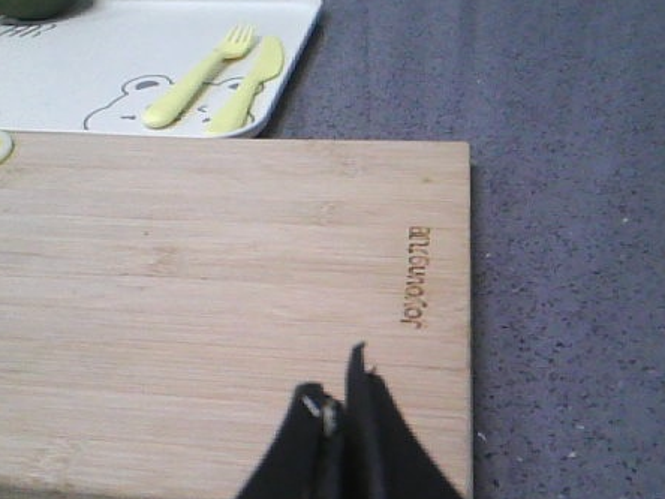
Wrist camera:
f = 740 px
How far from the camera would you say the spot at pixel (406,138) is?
45.9 cm
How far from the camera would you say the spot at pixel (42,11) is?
63.8 cm
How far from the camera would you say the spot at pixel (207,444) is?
26.1 cm
